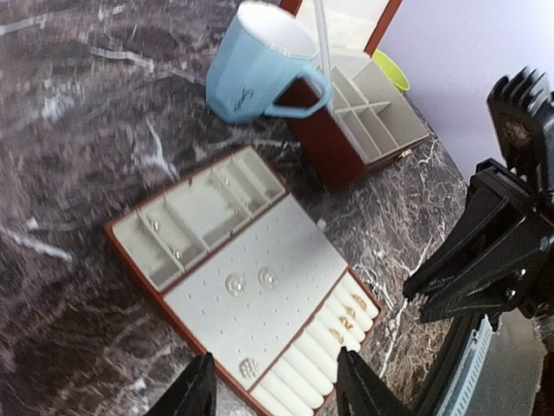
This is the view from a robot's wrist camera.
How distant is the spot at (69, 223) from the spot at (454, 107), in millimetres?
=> 808
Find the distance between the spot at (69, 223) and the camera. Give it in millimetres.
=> 188
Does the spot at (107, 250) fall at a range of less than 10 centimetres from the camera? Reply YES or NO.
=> NO
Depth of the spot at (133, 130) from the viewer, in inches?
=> 9.7
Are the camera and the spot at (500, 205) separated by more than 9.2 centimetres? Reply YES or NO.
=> YES
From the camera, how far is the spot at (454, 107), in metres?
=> 0.628
